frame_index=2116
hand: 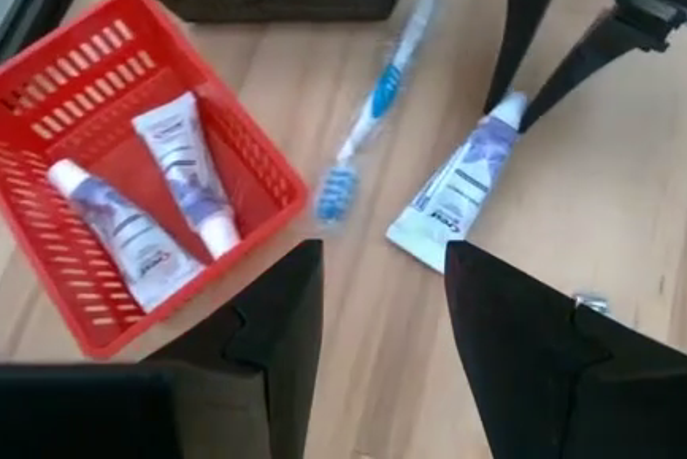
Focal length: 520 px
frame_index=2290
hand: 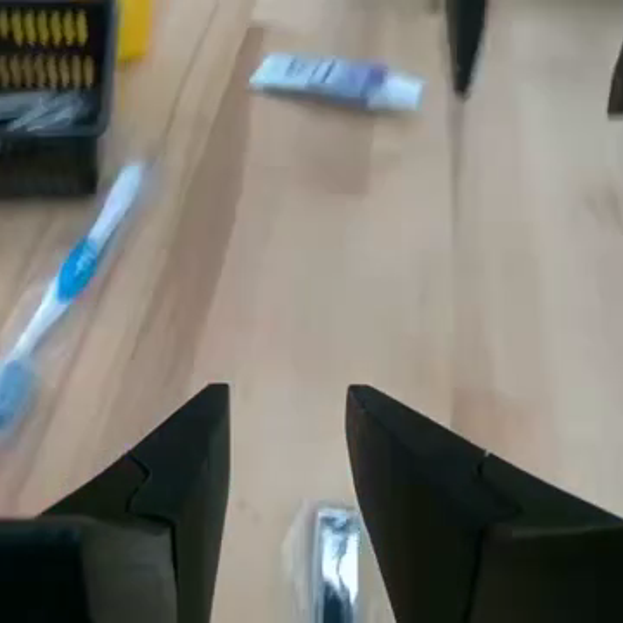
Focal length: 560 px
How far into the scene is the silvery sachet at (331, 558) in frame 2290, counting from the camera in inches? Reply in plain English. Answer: Approximately 7.5 inches.
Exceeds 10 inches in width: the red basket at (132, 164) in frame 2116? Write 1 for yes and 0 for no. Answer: 0
